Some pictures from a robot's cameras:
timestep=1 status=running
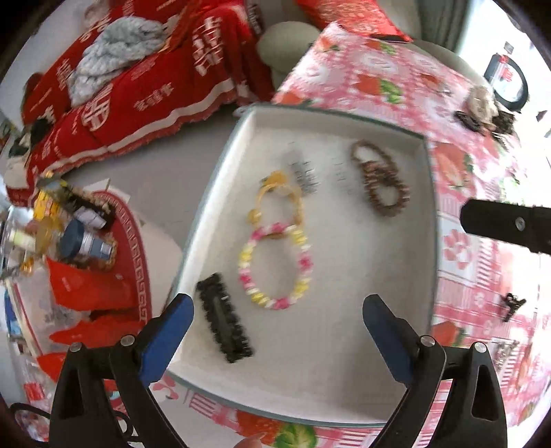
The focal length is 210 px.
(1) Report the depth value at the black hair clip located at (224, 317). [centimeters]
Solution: 16.8 centimeters.
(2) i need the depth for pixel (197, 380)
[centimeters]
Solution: 14.3 centimeters.
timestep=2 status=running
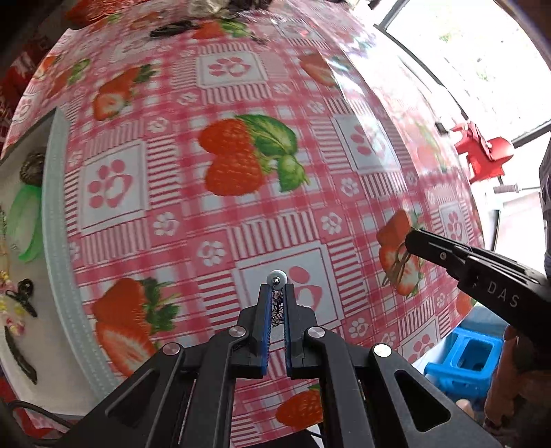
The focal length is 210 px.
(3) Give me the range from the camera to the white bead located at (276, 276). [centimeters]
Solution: 12.8 centimeters.
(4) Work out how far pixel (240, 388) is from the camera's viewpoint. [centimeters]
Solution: 13.4 centimeters.
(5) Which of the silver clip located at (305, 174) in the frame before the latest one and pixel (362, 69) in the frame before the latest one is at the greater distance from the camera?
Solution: Pixel (362, 69) in the frame before the latest one.
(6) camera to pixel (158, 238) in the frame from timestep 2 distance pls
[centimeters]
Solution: 13.8 centimeters.
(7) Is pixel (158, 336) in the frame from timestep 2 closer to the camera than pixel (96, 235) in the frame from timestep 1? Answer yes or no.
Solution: Yes.
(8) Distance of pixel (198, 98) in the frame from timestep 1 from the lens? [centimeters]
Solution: 75.1 centimeters.
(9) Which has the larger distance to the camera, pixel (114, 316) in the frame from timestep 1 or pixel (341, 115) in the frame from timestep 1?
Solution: Pixel (114, 316) in the frame from timestep 1.
